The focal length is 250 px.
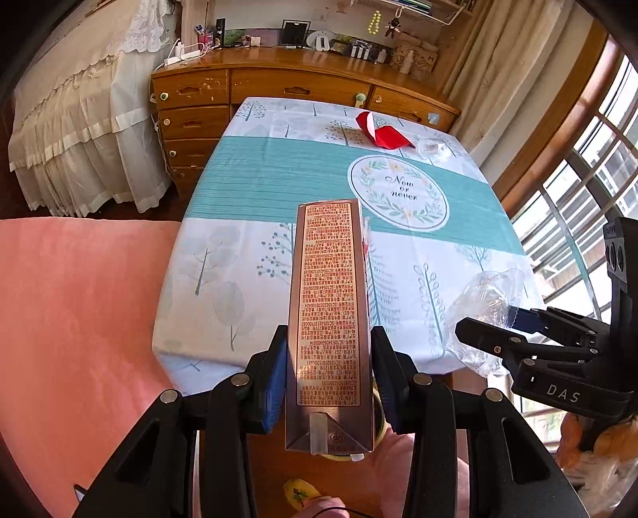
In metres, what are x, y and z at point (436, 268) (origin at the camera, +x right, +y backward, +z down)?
(0.160, -0.343, -0.008)

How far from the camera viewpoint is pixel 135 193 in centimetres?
86.8

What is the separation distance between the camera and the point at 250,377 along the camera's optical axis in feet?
0.246

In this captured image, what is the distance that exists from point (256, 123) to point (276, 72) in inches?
14.32

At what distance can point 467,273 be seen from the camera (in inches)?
13.84

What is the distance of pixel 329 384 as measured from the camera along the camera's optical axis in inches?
3.73

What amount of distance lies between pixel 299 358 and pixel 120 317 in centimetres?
44.2

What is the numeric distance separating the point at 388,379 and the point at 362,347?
0.024 m

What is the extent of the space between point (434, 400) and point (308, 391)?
5.2cm

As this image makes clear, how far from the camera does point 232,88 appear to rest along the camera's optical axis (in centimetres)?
63.5

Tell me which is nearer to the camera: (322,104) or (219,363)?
(219,363)

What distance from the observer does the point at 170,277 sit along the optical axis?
26.0 centimetres

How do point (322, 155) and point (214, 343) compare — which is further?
point (322, 155)

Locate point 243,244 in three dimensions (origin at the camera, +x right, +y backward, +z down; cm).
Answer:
(-11.1, -30.3, -3.9)

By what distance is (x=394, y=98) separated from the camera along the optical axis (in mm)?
668

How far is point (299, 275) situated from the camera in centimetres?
11.9

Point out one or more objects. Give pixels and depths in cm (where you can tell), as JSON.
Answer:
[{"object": "pink cushion", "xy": [71, 318]}, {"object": "wooden dresser", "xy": [278, 92], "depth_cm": 66.7}, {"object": "red paper", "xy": [384, 133], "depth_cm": 51.2}, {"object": "table", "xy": [278, 175], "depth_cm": 37.8}, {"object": "clear plastic cup", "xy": [432, 147]}, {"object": "tall drink carton", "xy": [328, 311], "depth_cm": 11.0}]

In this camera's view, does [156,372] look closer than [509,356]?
No
